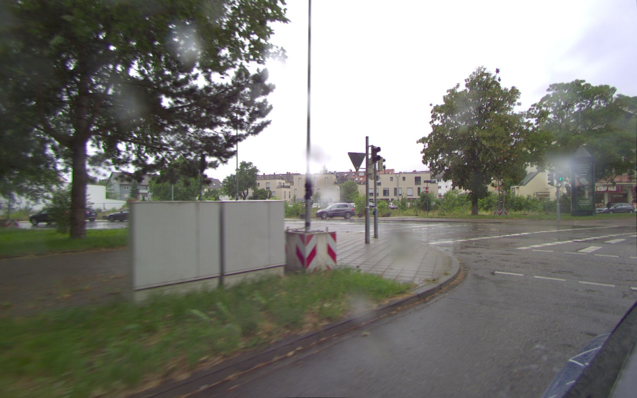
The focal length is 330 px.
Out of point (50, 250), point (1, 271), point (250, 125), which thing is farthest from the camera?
point (250, 125)

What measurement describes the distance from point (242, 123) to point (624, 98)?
30.8m

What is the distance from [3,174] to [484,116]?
33124 mm

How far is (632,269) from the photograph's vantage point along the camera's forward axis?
22.4 feet

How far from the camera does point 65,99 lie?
406 inches

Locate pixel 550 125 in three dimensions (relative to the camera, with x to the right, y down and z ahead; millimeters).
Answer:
(22517, -6352, 31405)

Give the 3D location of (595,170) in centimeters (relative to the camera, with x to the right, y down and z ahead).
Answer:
(2086, -175, 2441)

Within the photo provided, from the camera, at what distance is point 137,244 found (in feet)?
13.6

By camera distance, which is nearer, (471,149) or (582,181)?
(582,181)

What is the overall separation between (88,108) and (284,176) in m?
10.2

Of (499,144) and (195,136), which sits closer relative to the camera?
(195,136)

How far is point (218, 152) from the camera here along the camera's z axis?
12.0m

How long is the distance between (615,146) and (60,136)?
3422 cm

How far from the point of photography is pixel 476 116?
2890cm

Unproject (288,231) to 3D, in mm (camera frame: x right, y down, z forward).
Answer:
(-478, 662, 6193)

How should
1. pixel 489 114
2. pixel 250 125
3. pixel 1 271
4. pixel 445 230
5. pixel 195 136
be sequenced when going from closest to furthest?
pixel 1 271 → pixel 195 136 → pixel 250 125 → pixel 445 230 → pixel 489 114

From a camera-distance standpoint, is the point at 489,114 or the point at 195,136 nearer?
the point at 195,136

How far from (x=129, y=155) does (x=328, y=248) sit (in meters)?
9.82

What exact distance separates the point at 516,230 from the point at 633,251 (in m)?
5.99

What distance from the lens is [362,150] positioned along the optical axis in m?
13.2

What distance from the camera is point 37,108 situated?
10.9 metres

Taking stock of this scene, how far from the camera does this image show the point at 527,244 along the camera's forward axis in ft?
34.0

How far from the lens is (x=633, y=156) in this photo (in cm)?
2892
